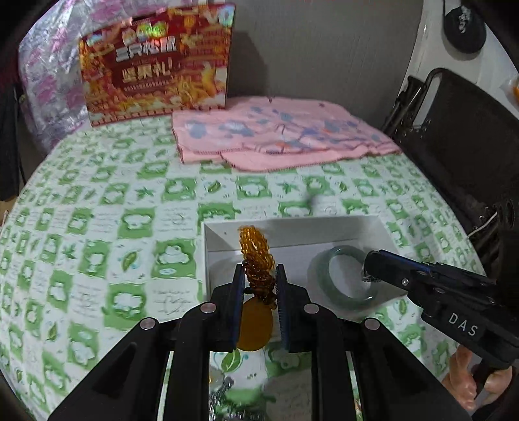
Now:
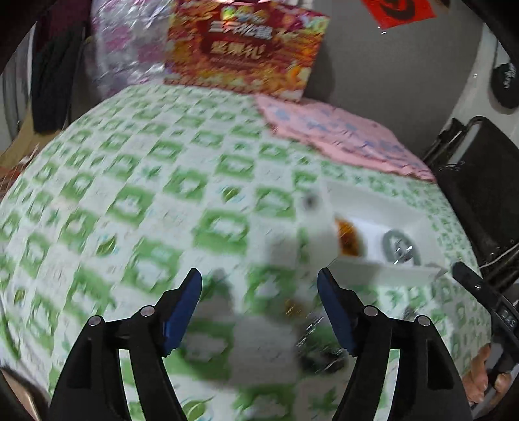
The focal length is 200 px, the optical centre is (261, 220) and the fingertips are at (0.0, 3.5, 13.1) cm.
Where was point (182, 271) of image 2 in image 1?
[101, 348]
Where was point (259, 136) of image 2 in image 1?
[165, 171]
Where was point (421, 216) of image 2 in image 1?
[372, 219]
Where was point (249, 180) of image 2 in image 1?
[148, 236]
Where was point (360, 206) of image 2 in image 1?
[280, 234]
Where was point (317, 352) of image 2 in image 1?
[231, 414]
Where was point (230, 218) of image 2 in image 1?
[128, 292]
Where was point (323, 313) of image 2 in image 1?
[234, 376]
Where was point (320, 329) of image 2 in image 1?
[233, 392]
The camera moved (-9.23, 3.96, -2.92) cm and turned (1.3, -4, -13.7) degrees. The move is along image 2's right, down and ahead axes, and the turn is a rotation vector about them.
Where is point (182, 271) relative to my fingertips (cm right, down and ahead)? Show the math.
In image 1: (101, 348)
Lens distortion: too large to triangulate
Depth ≈ 13.8 cm
Right of the camera ≈ -5.9 cm
Down from the camera ≈ 3.8 cm
From the fingertips = (right, down, depth) - fingertips = (-5.9, 3.8, 13.8) - (0.0, 3.5, 13.1) = (-5.9, 0.3, 0.7) cm
Between the fingers? no
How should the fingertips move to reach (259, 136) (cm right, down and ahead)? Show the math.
In image 1: (165, 171)
Lens distortion: too large to triangulate
Depth ≈ 28.9 cm
Right of the camera ≈ -0.3 cm
Down from the camera ≈ -13.0 cm
From the fingertips = (right, down, depth) - fingertips = (-0.3, -13.0, 28.9) - (0.0, 3.5, 13.1) = (-0.3, -16.5, 15.8) cm
Between the fingers? no
